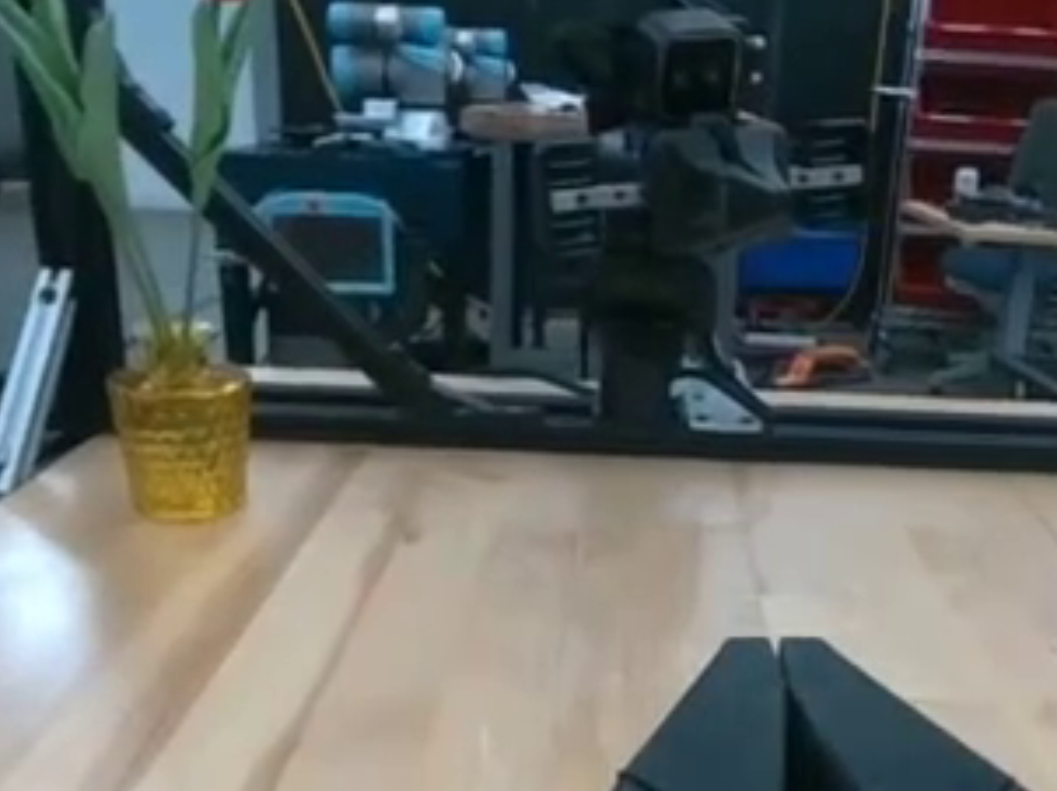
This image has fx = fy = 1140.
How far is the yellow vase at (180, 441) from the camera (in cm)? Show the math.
Real size ≈ 8.4 cm
Opposite edges: (180, 365), (180, 519)
Size in the image = 519 − 365 = 154 px
Distance = focal length × real size / size in the image = 1140 × 8.4 / 154 = 62.2 cm
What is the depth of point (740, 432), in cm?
76.5
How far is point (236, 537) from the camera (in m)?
0.604
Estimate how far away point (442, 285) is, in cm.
287.9
